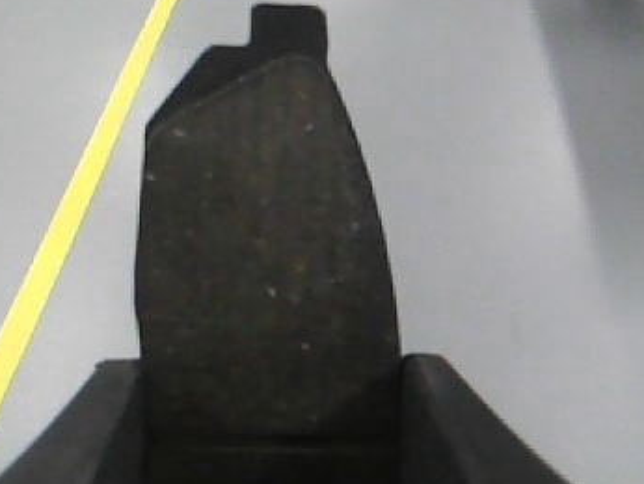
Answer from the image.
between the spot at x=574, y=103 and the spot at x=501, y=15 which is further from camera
The spot at x=501, y=15
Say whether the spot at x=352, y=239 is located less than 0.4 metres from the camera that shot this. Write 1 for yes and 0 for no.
1
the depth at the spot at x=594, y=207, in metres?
1.83 metres
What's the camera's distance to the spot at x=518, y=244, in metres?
1.73 metres
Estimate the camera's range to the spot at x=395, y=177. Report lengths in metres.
1.88 metres
